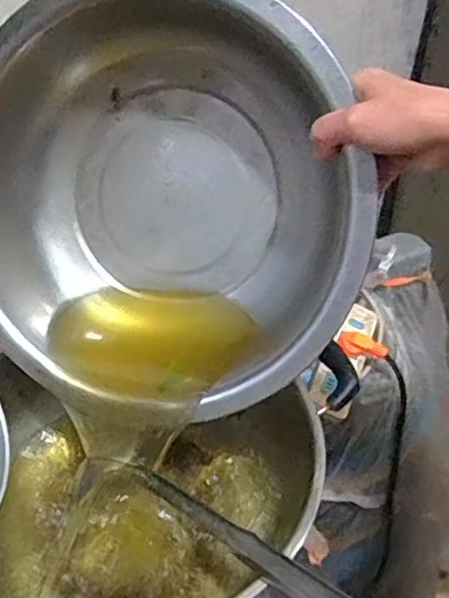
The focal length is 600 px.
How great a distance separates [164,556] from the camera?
0.55 meters

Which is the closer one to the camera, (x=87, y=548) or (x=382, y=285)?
(x=87, y=548)

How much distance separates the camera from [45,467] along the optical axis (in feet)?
1.98

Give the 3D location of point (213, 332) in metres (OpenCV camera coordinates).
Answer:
(-0.013, 0.030, 0.559)

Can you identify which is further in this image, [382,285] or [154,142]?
[382,285]

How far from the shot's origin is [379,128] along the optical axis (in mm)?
386

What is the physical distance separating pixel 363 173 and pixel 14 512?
0.45 metres

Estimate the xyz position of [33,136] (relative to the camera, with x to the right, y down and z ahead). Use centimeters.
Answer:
(-17.7, -15.0, 52.1)

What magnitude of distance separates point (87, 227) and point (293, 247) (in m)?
0.21

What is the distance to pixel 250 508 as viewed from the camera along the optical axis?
582mm

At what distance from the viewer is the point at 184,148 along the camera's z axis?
561mm

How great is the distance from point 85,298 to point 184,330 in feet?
0.35

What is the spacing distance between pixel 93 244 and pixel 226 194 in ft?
0.48

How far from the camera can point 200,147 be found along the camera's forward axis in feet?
1.82

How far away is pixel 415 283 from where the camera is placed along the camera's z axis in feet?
3.17

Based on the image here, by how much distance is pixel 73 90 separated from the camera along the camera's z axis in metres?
0.52

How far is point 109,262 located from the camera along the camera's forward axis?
0.60 m

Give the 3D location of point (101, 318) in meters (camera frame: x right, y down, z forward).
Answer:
(-0.124, 0.019, 0.581)

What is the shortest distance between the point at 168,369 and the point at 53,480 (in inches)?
7.05

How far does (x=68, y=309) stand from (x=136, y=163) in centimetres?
16.0
